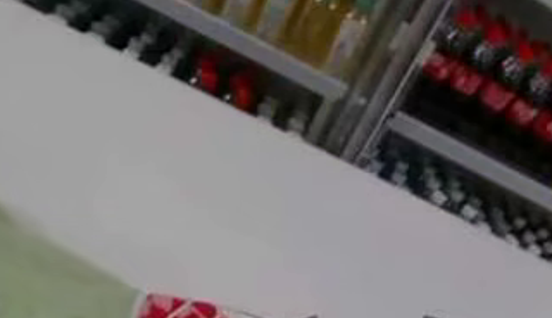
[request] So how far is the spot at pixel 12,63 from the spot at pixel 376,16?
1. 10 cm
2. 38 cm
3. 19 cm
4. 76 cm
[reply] 4
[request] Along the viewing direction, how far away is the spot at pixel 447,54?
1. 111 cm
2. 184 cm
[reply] 1
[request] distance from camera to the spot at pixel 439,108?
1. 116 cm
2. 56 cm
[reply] 1
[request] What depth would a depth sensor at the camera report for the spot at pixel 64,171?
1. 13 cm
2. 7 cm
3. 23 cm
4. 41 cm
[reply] 4
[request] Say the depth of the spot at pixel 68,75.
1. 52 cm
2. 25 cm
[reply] 1
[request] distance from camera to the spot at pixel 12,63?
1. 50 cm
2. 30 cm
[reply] 1
